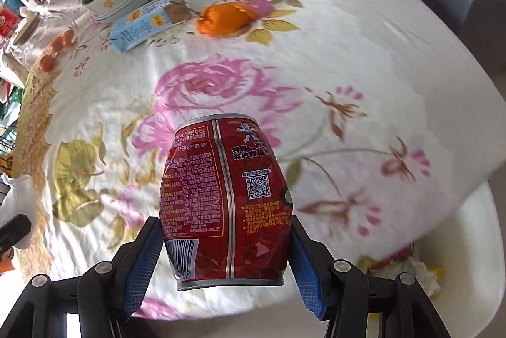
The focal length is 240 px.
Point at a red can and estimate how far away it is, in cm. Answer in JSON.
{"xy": [226, 205], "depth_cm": 9.9}
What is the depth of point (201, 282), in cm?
9.1
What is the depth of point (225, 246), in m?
0.093
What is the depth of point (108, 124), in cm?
27.6
